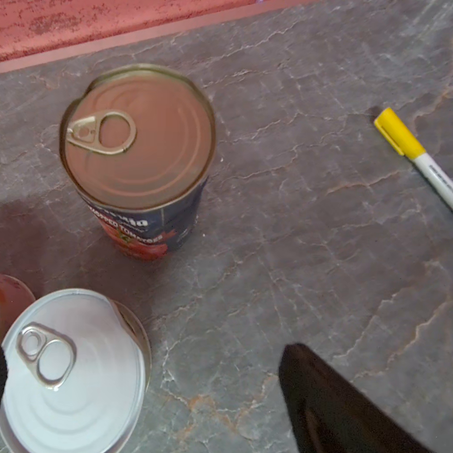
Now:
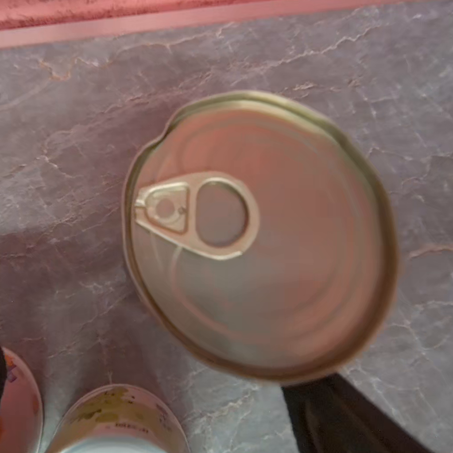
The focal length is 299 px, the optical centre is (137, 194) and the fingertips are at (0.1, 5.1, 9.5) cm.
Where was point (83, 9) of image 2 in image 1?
[71, 37]
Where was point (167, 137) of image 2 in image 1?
[87, 95]
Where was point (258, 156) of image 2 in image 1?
[139, 99]
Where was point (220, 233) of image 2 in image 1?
[113, 141]
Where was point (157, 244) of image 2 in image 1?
[79, 151]
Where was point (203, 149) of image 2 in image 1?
[108, 99]
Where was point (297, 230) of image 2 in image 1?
[158, 135]
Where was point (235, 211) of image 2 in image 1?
[123, 129]
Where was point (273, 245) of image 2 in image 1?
[143, 144]
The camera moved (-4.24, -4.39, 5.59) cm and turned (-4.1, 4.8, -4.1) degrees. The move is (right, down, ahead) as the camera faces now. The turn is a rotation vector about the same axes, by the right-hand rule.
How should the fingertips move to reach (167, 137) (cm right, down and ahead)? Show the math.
Match in image 1: (87, 95)
Lens distortion: small
Corrected for the turn = (87, 95) rotated by (4.1, -4.8, 4.1) degrees = (67, 64)
Parallax in x = 67 - 167 = -100 px
Pixels from centre = 67 - 137 = -70 px
Depth = (focal length * move right - pixels from centre * move ahead) / parallax = (299 * (-4.24) - (-70) * 5.59) / (-100) = (-1267.76 - (-391.3)) / (-100) = -876.46 / (-100) = 8.8 cm
Right of the camera = (x - centre x) * depth / focal length = (167 - 137) * 8.8 / 299 = 0.9 cm
Down from the camera = (y - centre y) * depth / focal length = (137 - 194) * 8.8 / 299 = -1.7 cm
From the fingertips = (right, down, depth) - fingertips = (0.9, -1.7, 8.8) - (0.1, 5.1, 9.5) = (0.8, -6.8, -0.7) cm
Is that point where the fingertips would close? no
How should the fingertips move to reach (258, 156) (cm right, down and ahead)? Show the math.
Match in image 1: (139, 99)
Lens distortion: small
Corrected for the turn = (139, 99) rotated by (4.1, -4.8, 4.1) degrees = (121, 74)
Parallax in x = 121 - 258 = -137 px
Pixels from centre = 121 - 137 = -16 px
Depth = (focal length * move right - pixels from centre * move ahead) / parallax = (299 * (-4.24) - (-16) * 5.59) / (-137) = (-1267.76 - (-89.44)) / (-137) = -1178.32 / (-137) = 8.6 cm
Right of the camera = (x - centre x) * depth / focal length = (258 - 137) * 8.6 / 299 = 3.5 cm
Down from the camera = (y - centre y) * depth / focal length = (156 - 194) * 8.6 / 299 = -1.1 cm
From the fingertips = (right, down, depth) - fingertips = (3.5, -1.1, 8.6) - (0.1, 5.1, 9.5) = (3.4, -6.2, -0.9) cm
Is that point where the fingertips would close? no
